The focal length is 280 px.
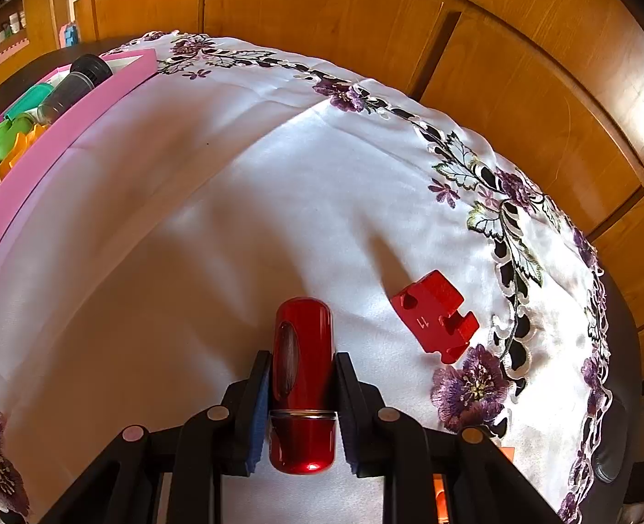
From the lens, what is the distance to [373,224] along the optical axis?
171mm

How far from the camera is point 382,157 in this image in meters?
0.207

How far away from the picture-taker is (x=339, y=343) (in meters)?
0.128

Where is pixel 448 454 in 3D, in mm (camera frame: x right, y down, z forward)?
(37, 52, 60)

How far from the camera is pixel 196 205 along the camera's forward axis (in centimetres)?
14.4

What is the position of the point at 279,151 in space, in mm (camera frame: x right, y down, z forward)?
(-28, -76, 181)

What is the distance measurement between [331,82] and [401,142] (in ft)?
0.346

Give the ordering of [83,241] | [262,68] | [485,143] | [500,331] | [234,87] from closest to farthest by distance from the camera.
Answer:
[83,241] → [500,331] → [234,87] → [262,68] → [485,143]

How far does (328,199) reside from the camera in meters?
0.172

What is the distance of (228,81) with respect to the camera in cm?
22.1

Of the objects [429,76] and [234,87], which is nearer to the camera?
[234,87]

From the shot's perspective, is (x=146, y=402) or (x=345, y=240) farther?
(x=345, y=240)

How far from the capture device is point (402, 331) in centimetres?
14.0

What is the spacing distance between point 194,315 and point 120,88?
0.234m

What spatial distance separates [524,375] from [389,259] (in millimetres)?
124

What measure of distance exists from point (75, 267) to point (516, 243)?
0.317 metres

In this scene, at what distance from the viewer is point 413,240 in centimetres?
17.3

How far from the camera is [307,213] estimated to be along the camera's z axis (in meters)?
0.161

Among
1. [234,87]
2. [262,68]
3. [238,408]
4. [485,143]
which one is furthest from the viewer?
[485,143]

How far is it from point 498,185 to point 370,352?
0.227 meters

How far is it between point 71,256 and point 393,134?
0.258m

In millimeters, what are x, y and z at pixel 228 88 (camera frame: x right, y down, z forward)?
(-81, -160, 213)

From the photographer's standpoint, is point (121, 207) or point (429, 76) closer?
point (121, 207)
